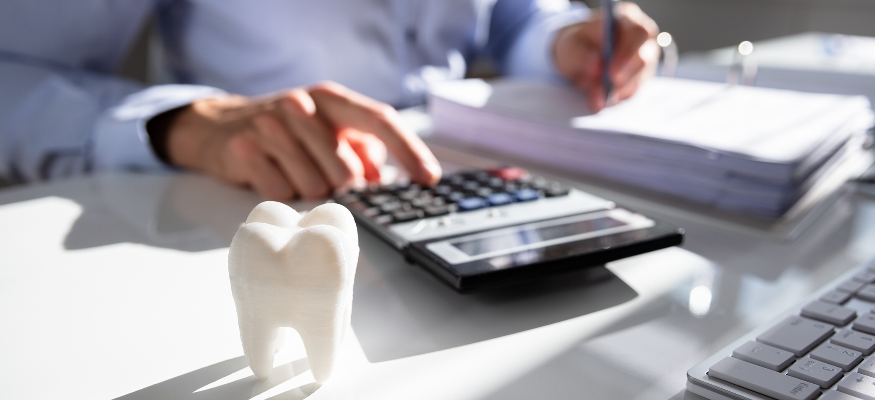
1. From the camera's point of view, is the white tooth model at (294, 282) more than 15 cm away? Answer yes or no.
Yes.
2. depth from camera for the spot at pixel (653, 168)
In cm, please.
51.1 cm.
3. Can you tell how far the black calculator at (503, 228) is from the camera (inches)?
About 15.6 in.
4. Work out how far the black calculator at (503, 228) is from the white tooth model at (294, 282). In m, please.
Close to 0.158 m.
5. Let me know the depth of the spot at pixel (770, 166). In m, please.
Roughly 0.449 m.
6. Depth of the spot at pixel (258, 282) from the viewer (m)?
That's 0.265 m.
